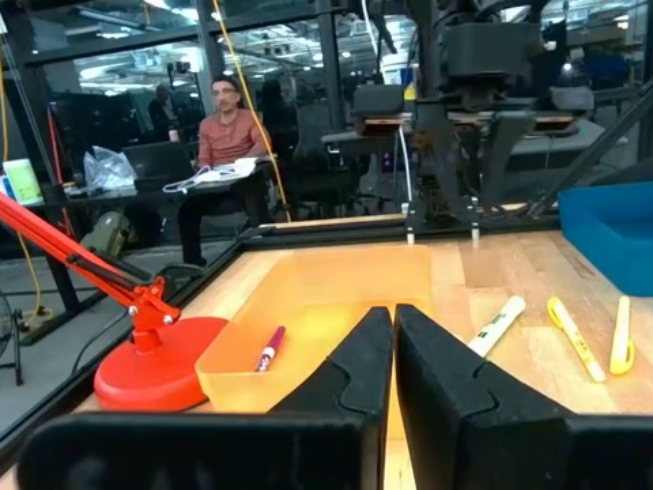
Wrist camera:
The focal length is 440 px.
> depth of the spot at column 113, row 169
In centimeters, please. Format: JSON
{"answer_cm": 256.8}
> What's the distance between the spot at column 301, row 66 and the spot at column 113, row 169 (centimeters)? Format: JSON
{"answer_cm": 159.3}
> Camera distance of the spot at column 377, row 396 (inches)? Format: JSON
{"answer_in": 2.4}
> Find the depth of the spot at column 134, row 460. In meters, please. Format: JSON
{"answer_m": 0.037}
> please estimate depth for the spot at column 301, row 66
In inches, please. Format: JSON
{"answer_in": 132.6}
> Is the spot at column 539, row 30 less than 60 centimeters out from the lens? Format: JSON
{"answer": true}
